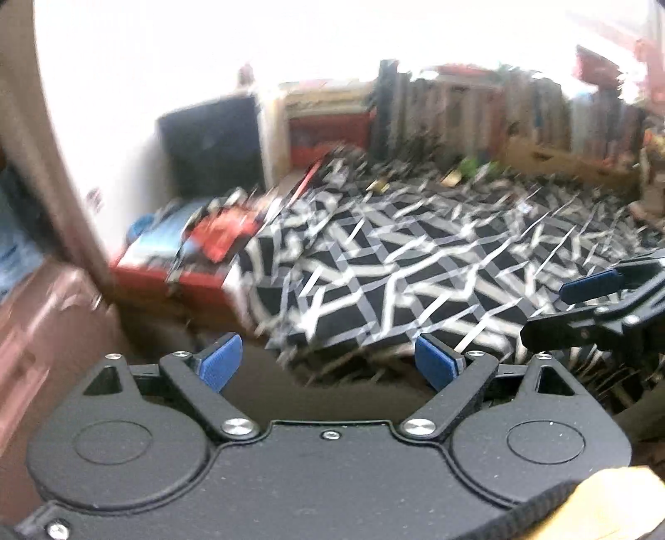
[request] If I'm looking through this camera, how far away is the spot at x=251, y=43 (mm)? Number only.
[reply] 820
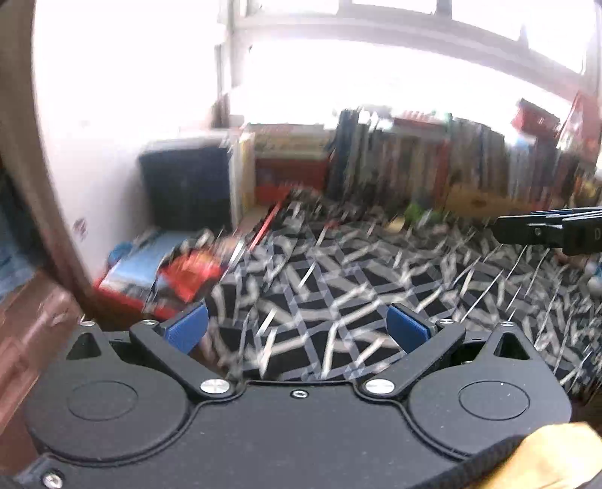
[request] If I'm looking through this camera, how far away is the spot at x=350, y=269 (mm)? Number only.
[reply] 595
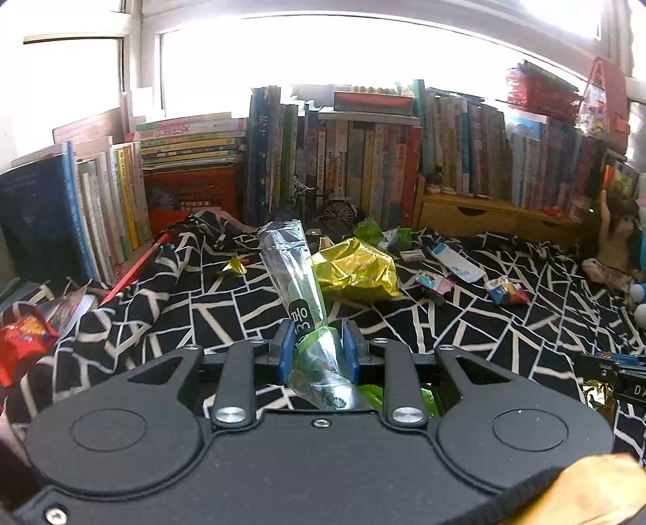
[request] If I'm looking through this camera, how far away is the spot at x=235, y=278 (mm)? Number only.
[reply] 470
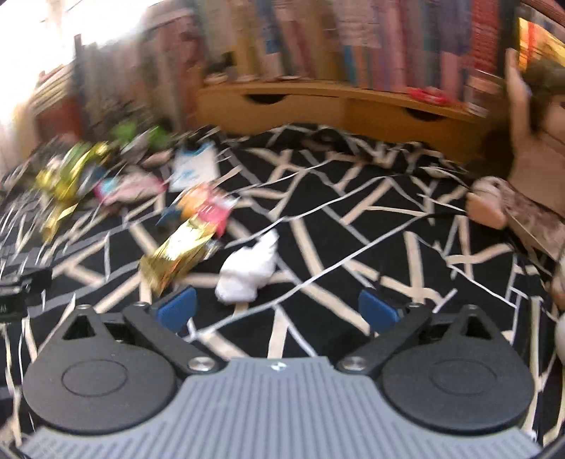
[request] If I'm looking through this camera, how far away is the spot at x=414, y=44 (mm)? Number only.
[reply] 270
